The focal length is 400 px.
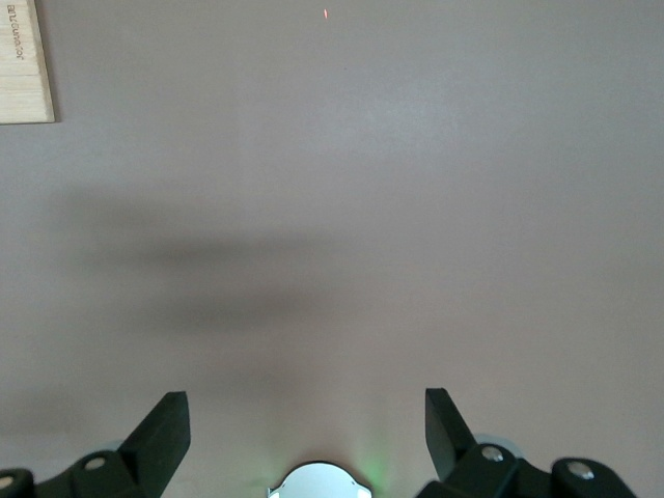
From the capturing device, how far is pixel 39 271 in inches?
25.63

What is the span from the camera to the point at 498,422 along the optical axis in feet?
2.31

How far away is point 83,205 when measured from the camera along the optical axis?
0.63m

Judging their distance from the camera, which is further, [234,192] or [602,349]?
[602,349]

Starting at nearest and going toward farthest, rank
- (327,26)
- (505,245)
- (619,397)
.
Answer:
(327,26), (505,245), (619,397)

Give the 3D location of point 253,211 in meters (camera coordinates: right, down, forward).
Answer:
(-0.127, -0.062, 0.629)

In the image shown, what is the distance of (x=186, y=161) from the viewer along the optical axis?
614 mm

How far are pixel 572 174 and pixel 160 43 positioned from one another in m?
0.65

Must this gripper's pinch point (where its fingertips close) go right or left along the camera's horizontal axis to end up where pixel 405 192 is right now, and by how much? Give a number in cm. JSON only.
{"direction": "right", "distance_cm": 12.0}

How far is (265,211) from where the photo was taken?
0.63m

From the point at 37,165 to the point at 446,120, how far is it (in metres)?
0.63

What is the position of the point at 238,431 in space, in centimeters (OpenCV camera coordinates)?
(-17.2, 32.1, 71.1)

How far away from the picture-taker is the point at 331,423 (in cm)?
70.7

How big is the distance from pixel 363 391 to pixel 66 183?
0.59 meters

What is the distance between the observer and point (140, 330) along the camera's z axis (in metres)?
0.67

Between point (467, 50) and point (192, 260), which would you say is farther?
point (192, 260)

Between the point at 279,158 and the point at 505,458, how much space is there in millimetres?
561

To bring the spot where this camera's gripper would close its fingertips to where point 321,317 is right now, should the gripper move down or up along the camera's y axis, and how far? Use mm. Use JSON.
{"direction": "down", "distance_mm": 52}

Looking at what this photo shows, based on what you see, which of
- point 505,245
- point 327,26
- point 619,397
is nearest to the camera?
point 327,26

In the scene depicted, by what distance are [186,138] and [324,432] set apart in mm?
545

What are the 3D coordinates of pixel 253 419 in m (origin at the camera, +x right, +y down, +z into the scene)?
(-0.143, 0.299, 0.706)

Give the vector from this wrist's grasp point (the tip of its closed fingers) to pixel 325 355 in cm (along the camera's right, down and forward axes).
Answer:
(-0.5, 11.7, 51.6)

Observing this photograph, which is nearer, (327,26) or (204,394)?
(327,26)

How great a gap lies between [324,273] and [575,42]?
0.50m

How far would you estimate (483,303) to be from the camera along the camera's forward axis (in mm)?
658

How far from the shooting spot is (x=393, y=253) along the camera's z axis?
64.2 centimetres

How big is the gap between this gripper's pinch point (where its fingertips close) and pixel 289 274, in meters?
0.49
